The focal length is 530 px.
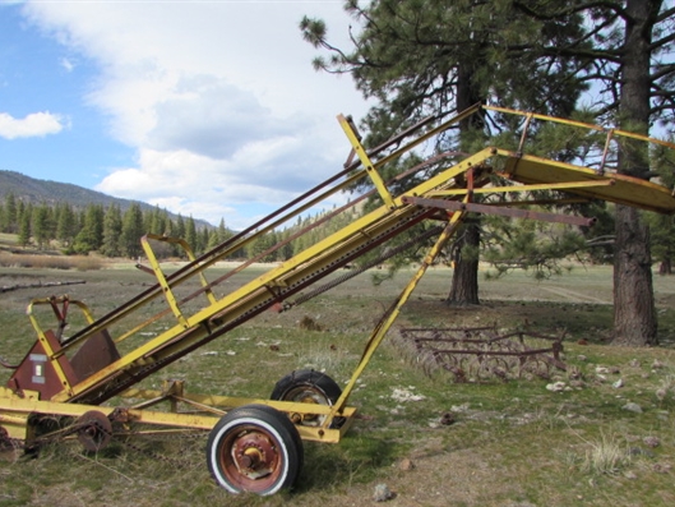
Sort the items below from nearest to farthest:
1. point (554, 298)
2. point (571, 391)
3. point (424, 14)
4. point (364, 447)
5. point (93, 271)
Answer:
1. point (364, 447)
2. point (571, 391)
3. point (424, 14)
4. point (554, 298)
5. point (93, 271)

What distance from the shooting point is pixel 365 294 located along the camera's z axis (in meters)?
28.3

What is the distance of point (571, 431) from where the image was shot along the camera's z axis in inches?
238

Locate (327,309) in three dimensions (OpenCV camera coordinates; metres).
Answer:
(-0.38, 2.10, 19.93)

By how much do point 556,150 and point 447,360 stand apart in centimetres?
420

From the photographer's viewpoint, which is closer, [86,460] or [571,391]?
[86,460]

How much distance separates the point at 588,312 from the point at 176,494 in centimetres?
1863

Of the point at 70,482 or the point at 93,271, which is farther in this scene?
the point at 93,271

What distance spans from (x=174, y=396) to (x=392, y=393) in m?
3.25

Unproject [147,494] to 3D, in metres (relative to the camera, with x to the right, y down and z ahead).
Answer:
(-1.68, 2.13, 4.73)

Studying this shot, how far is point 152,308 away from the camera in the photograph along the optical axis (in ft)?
78.1

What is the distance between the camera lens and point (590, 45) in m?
12.9

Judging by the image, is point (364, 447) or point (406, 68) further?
point (406, 68)

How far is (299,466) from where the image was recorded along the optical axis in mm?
4530

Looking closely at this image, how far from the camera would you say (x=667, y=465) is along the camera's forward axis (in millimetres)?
5044

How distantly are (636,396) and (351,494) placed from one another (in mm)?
5177

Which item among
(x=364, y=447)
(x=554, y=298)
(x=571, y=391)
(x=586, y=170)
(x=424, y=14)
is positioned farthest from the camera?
(x=554, y=298)

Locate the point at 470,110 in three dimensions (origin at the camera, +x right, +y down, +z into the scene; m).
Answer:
(1.38, -1.49, 5.53)

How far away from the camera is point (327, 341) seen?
1314 centimetres

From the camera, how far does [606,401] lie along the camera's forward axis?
7.42 m

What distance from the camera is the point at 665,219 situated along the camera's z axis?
386 inches

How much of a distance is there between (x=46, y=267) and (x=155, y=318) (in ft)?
230

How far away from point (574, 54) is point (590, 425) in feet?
30.5
